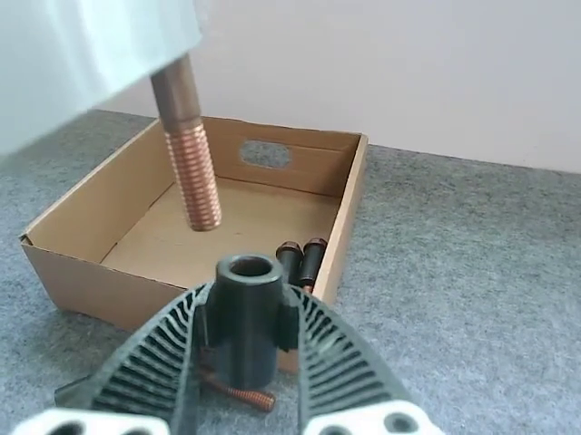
Question: Figure out whether the black sleeve near (242, 332) or the cardboard box near (79, 273) is nearer the camera.
Answer: In the depth comparison of the cardboard box near (79, 273) and the black sleeve near (242, 332), the closer one is the black sleeve.

Question: what depth is the spot at (491, 118) at
Answer: The distance between the lens and the spot at (491, 118) is 15.2 inches.

Question: Could you tell me how far apart the black sleeve near (242, 332) and the cardboard box near (79, 273) really are?
Answer: The Euclidean distance from the black sleeve near (242, 332) to the cardboard box near (79, 273) measures 6.9 inches.

Question: Depth of the spot at (146, 255) minus depth of the spot at (567, 344)?
Answer: Depth-wise, the spot at (146, 255) exceeds the spot at (567, 344) by 3.3 inches.

